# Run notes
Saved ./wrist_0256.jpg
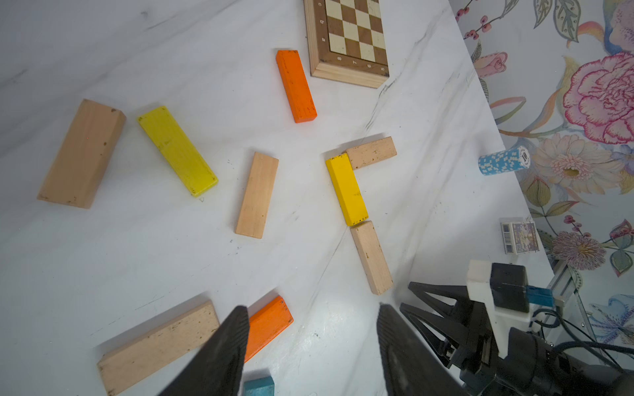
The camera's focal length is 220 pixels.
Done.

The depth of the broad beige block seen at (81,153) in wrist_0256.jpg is 0.192 metres.
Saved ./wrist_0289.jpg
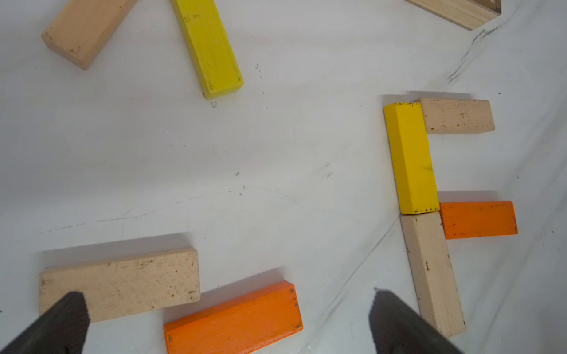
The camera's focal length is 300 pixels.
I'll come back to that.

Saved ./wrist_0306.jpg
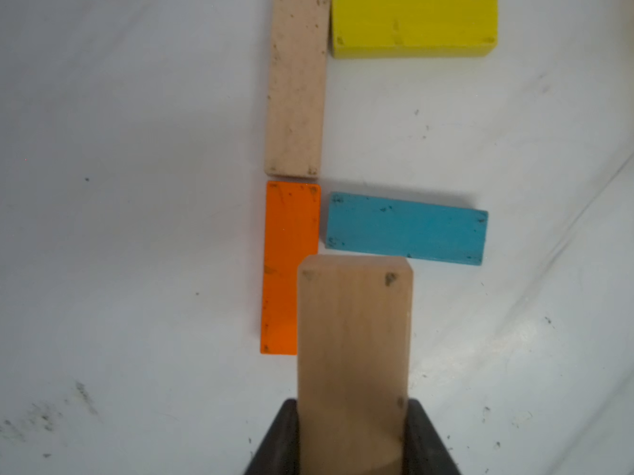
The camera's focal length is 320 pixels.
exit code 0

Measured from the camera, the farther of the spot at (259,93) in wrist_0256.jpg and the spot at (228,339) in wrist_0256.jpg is the spot at (259,93) in wrist_0256.jpg.
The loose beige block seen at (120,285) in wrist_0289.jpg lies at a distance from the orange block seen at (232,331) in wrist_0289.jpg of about 0.074 metres.
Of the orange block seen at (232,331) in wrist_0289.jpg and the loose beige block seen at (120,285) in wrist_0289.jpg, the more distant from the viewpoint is the orange block.
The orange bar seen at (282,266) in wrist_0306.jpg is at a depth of 0.173 metres.
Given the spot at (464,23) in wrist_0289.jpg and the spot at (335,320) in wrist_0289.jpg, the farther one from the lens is the spot at (464,23) in wrist_0289.jpg.
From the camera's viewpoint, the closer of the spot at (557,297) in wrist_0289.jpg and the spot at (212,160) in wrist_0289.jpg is the spot at (212,160) in wrist_0289.jpg.
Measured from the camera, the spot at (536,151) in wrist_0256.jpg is 0.519 metres away.
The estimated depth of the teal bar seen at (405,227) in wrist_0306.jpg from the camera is 0.169 metres.
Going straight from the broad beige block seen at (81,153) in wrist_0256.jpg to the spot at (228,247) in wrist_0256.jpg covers 0.148 metres.
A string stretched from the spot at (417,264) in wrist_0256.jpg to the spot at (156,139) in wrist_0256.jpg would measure 0.374 metres.
